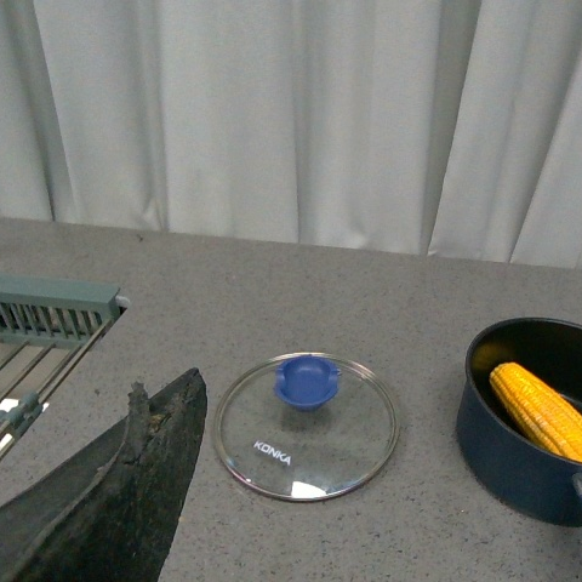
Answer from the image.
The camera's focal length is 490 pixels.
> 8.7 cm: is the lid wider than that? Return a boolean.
true
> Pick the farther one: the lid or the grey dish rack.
the grey dish rack
